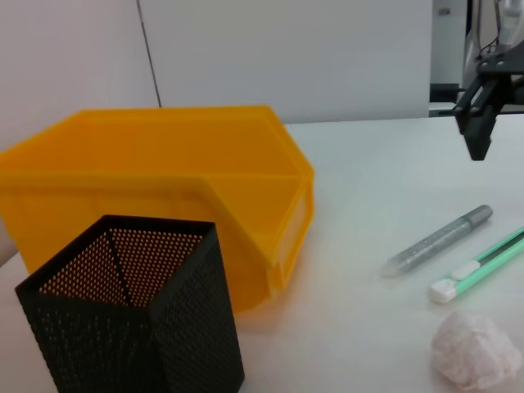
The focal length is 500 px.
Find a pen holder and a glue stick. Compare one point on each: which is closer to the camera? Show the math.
Pen holder: pixel (140, 318), depth ≈ 20.7 cm
Glue stick: pixel (438, 239), depth ≈ 39.6 cm
Compare the depths: 20.7 < 39.6
Closer to the camera: pen holder
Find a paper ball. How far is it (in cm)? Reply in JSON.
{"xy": [475, 349], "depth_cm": 27.0}
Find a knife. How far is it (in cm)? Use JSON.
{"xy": [483, 264], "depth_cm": 36.7}
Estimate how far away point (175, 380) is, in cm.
22.8
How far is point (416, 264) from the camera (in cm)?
38.4
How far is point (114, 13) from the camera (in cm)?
65.8
